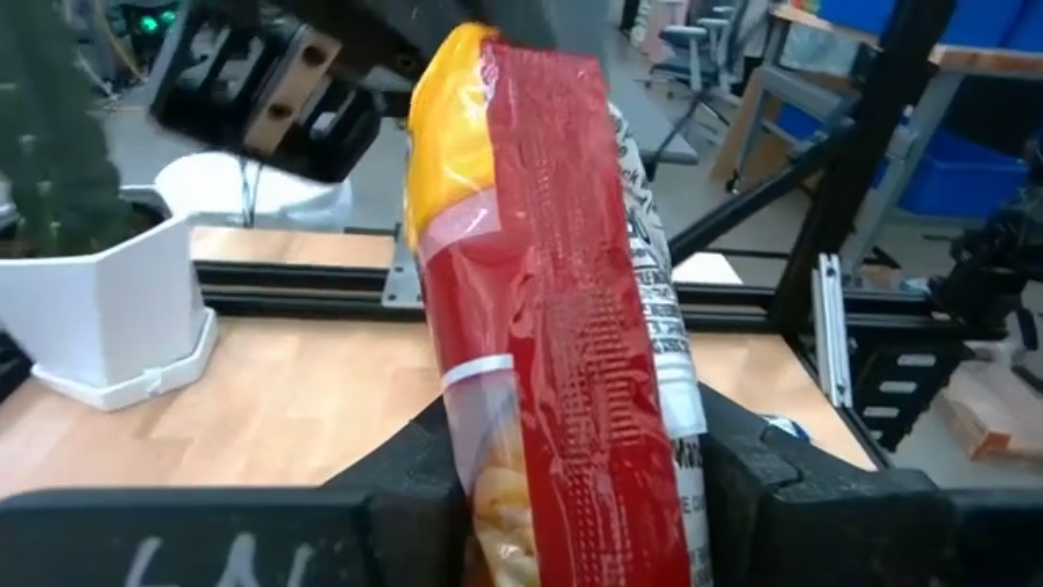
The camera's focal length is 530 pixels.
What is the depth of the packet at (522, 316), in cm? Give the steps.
Real size ≈ 2.8 cm
Opposite edges: (434, 335), (641, 291)
Apparent size = √((641 - 434)² + (335 - 291)²) = 212 px
Distance from the camera = focal length · real size / apparent size = 530 · 2.8 / 212 = 7.0 cm
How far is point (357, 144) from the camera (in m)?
0.167
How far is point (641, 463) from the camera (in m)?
0.064
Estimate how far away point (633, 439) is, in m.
0.065
